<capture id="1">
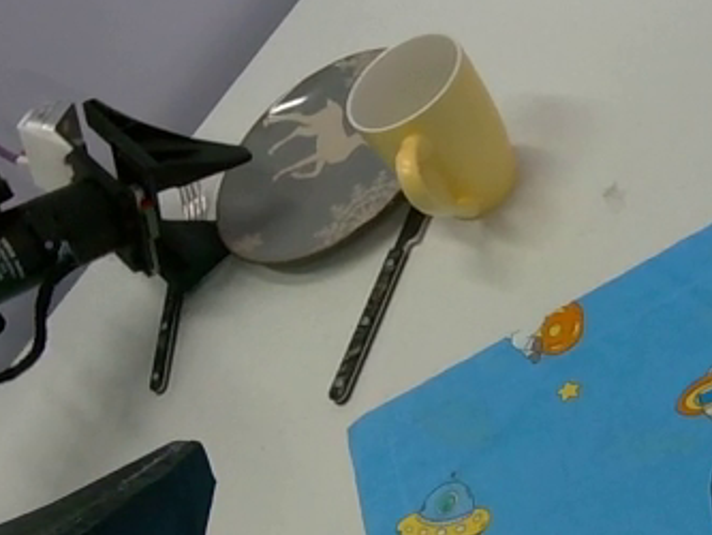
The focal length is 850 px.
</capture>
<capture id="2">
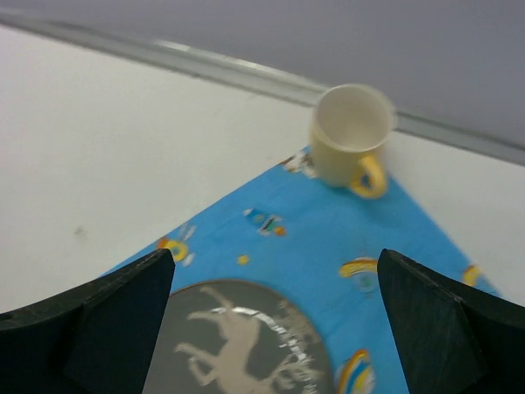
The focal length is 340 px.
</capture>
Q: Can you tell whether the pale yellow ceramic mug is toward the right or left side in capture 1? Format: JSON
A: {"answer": "right"}
